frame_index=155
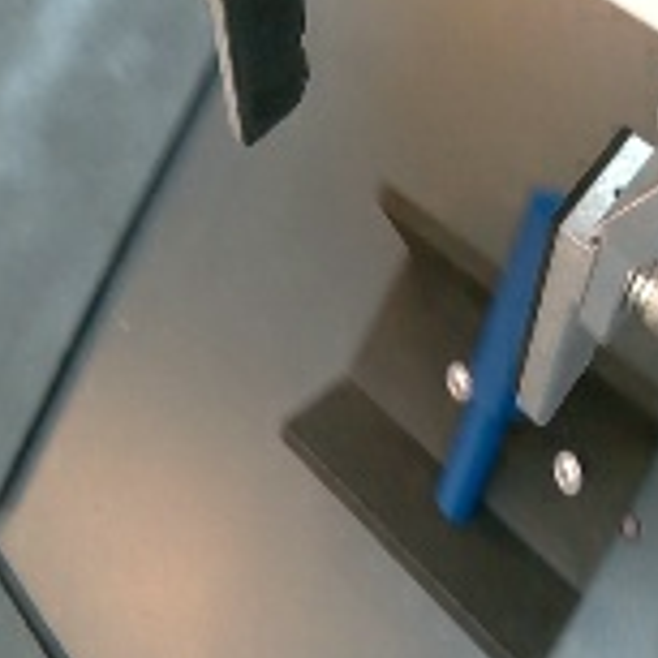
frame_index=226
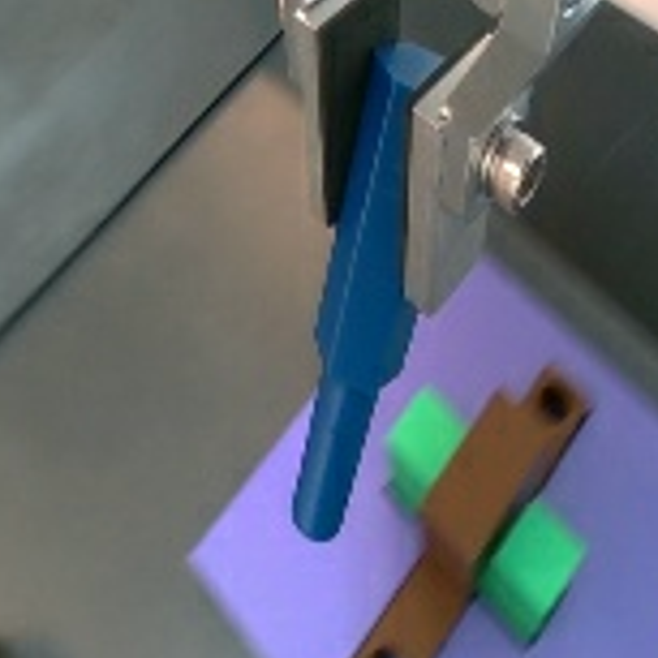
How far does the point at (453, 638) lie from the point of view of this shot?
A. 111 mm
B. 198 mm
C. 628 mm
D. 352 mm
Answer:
D
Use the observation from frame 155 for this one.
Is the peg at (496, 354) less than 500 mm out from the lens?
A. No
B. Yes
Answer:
B
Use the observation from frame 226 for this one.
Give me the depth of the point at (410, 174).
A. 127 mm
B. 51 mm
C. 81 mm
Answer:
A
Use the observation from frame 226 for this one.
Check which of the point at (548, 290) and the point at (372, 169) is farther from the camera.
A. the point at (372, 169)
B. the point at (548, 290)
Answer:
B
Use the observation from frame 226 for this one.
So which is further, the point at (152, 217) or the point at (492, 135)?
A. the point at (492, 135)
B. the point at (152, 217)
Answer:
B
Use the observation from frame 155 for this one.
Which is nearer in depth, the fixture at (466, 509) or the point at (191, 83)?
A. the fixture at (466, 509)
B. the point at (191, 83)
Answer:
A
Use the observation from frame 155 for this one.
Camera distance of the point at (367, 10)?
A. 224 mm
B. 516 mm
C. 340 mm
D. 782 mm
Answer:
C
